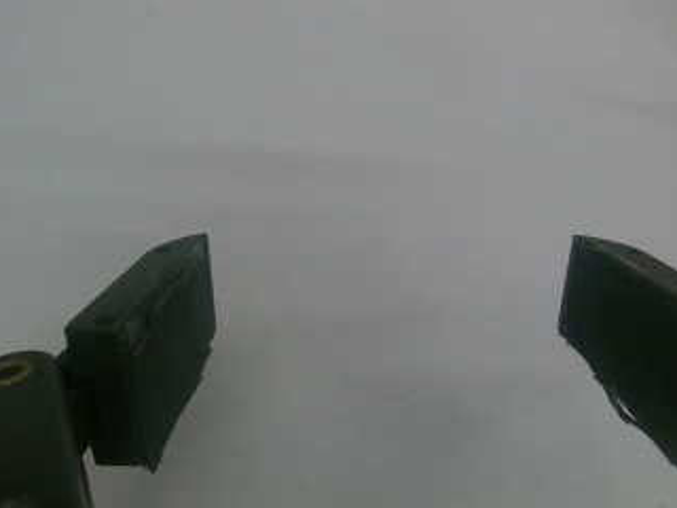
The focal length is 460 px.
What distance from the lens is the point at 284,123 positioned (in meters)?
0.162

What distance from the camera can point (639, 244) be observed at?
168 mm

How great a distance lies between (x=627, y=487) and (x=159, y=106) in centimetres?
18.0

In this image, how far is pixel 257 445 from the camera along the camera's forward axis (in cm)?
10.8

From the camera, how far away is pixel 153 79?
0.524ft

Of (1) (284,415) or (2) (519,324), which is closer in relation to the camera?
(1) (284,415)

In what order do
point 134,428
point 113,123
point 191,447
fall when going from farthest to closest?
point 113,123 > point 191,447 > point 134,428

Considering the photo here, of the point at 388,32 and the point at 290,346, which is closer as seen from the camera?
the point at 290,346

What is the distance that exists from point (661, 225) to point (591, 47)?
11.1 cm

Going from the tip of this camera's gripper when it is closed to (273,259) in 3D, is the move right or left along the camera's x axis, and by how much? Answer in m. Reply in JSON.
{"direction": "left", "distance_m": 0.029}

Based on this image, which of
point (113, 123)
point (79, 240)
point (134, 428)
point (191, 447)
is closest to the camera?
point (134, 428)

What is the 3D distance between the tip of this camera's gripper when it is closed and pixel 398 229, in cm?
3.9

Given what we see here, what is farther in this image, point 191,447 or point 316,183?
point 316,183

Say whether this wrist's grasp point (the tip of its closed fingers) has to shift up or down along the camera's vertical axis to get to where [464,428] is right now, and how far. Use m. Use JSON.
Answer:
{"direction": "down", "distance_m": 0.044}

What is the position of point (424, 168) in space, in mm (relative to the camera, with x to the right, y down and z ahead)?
(31, -31, 165)

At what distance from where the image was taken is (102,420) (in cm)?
6.3

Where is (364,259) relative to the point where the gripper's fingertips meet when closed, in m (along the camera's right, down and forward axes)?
(-0.002, 0.000, 0.029)

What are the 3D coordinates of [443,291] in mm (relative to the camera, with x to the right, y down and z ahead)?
(32, 11, 140)

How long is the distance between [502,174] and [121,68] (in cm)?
14.2

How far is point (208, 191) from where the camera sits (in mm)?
142

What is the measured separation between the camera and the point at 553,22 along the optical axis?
238mm

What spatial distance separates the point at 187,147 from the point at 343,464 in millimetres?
106

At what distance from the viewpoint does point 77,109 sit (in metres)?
0.147

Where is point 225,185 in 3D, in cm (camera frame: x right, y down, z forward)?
(-3.5, -2.2, 14.4)

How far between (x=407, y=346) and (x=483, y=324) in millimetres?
26

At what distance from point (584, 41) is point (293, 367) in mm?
228

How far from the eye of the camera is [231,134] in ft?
0.508
